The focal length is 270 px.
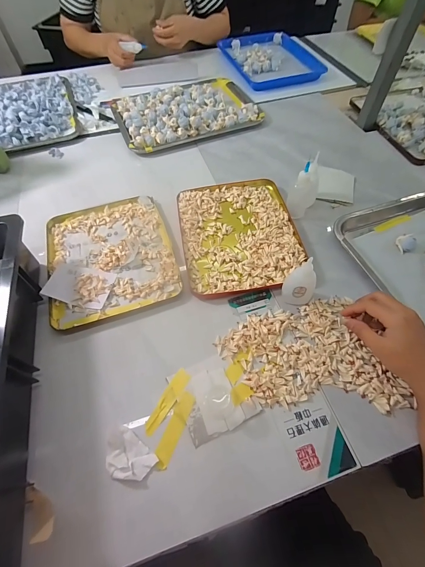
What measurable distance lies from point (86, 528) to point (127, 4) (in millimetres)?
1192

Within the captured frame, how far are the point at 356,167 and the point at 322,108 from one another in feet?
0.785

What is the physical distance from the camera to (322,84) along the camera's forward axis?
30.96 inches

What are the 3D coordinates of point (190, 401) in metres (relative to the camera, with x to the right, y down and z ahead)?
(-0.027, 0.148, 0.342)

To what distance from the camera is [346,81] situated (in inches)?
31.80

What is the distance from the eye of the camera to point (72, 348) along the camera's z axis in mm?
384

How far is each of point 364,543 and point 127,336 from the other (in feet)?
1.548

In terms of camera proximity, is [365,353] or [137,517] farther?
[365,353]

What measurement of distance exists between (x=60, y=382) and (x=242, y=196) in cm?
43.9

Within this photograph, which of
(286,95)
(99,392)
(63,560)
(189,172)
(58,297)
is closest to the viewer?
(63,560)

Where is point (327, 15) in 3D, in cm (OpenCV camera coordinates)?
(78.1, -182.3, 185.0)

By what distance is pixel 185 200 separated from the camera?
20.32 inches

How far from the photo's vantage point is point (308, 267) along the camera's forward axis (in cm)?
36.0

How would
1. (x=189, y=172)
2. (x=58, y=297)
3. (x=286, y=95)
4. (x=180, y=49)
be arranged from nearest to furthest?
1. (x=58, y=297)
2. (x=189, y=172)
3. (x=286, y=95)
4. (x=180, y=49)

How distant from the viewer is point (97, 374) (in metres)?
0.369

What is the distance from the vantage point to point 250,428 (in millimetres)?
328

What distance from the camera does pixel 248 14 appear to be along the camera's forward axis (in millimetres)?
1758

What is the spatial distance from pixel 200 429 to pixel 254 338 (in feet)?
0.445

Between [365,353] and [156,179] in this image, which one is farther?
[156,179]

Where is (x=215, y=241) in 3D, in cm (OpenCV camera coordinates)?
(0.5, -7.5, 48.5)

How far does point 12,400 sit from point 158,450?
0.568ft

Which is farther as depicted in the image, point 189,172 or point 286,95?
point 286,95

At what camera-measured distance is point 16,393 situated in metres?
0.314
